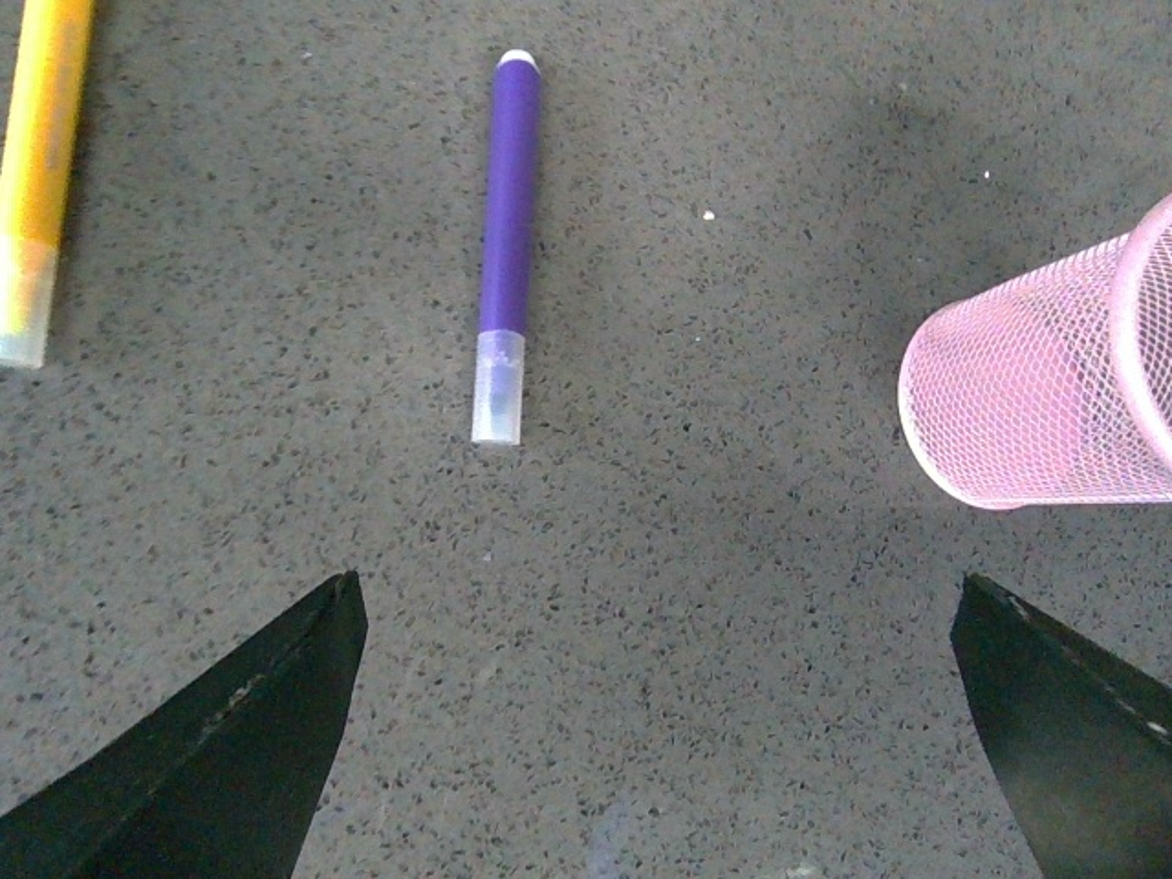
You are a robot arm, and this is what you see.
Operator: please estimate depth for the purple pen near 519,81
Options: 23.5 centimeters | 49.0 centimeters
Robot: 23.5 centimeters
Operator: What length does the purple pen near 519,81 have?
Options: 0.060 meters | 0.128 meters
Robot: 0.128 meters
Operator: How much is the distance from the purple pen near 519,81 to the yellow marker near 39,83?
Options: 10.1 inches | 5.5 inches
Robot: 5.5 inches
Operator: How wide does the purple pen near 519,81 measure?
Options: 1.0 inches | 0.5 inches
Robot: 0.5 inches
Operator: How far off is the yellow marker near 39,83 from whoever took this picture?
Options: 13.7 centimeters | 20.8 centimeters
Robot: 20.8 centimeters
